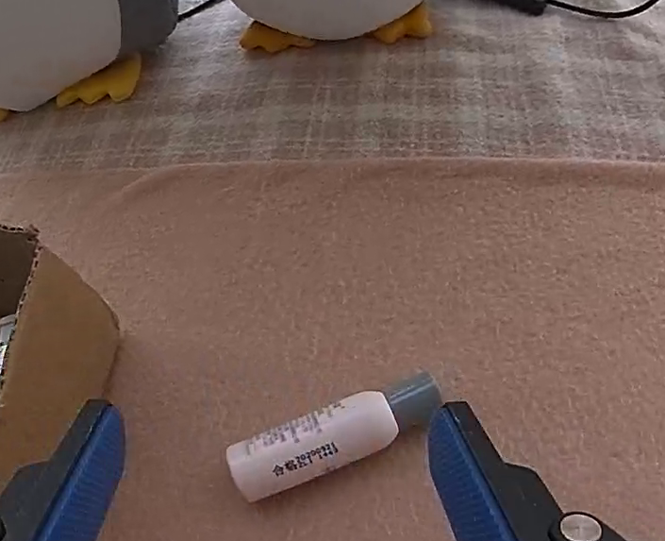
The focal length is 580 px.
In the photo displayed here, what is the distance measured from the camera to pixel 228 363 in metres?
0.215

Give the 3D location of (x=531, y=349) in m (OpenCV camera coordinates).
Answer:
(0.071, 0.028, 0.198)

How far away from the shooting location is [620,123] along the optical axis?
0.803 feet

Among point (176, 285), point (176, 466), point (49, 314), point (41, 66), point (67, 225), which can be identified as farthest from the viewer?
point (41, 66)

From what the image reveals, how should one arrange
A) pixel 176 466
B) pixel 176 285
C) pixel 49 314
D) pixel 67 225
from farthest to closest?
pixel 67 225 → pixel 176 285 → pixel 176 466 → pixel 49 314

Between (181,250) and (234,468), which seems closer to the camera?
(234,468)

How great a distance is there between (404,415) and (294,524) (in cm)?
5.2

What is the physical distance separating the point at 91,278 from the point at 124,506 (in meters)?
0.105

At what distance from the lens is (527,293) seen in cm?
21.0

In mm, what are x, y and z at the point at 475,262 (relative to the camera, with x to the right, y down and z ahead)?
(55, -3, 219)

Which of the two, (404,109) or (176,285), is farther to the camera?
(404,109)

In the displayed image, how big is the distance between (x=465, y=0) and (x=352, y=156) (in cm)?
13.4

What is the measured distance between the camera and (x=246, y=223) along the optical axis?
247 mm

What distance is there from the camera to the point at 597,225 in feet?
0.715

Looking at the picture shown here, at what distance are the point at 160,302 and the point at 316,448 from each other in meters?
0.098

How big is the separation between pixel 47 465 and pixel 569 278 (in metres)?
0.187

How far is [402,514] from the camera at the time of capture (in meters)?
0.178

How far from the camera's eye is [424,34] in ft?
0.952

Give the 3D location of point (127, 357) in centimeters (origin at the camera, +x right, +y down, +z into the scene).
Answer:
(-8.2, 3.5, 22.3)

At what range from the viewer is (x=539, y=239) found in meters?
0.219

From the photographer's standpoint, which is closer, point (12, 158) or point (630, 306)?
point (630, 306)

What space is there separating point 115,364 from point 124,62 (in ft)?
0.621

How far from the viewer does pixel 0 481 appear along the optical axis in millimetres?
146
